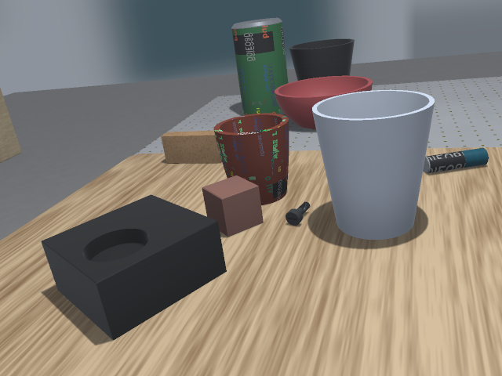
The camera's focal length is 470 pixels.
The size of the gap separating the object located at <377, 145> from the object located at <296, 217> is 2 cm.
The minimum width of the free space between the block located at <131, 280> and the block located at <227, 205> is 3 cm.
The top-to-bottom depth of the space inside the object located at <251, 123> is 6 cm.
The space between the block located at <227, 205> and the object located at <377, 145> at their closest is 5 cm.
